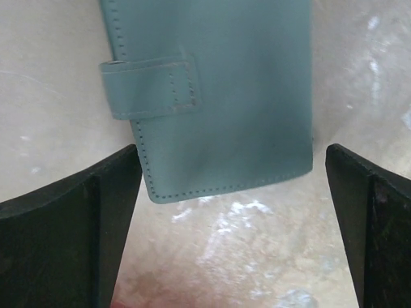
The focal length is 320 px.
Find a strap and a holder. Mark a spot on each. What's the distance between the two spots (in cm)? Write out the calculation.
Strap: at (152, 85), depth ≈ 12.1 cm
Holder: at (210, 57), depth ≈ 12.2 cm
Difference across the image ≈ 2.5 cm
Depth difference = 12.2 − 12.1 = 0.1 cm
Straight-line distance = √(difference across the image² + depth difference²) = √(2.5² + 0.1²) = 2.5 cm
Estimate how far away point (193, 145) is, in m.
0.13
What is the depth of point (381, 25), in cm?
13.9
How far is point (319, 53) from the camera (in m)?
0.14
